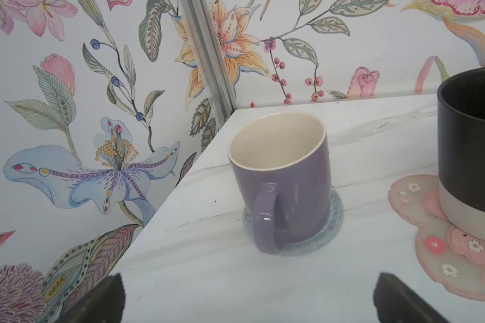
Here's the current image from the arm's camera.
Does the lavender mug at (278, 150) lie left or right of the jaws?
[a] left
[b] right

b

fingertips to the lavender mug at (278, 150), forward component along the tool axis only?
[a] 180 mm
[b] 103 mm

a

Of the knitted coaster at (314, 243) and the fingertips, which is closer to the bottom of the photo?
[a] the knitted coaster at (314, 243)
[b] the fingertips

b

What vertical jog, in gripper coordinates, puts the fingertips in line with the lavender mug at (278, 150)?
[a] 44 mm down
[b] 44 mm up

a

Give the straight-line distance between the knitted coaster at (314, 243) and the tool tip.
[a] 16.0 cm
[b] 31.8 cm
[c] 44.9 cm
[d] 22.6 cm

a

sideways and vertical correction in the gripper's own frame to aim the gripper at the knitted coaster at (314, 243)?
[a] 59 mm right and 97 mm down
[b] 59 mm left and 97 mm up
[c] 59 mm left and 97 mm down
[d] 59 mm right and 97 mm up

a

